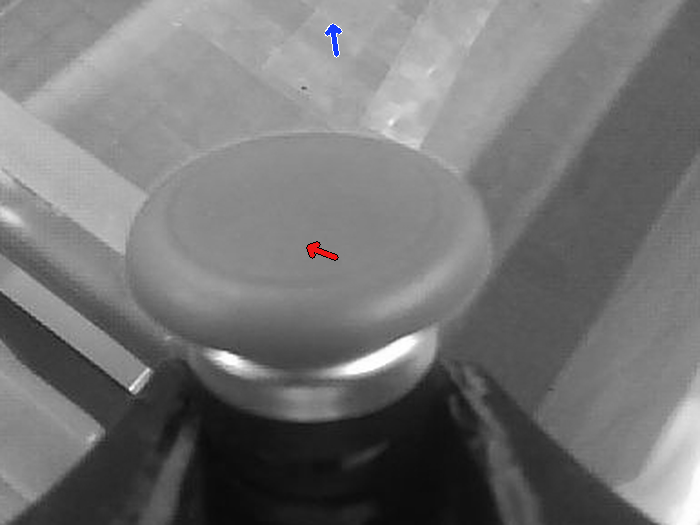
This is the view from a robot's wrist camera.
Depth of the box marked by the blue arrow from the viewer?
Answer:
17.4 inches.
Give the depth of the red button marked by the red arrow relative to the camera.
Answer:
3.6 inches.
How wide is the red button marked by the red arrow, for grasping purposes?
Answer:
1.5 inches.
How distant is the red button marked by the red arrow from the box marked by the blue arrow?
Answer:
14.3 inches.
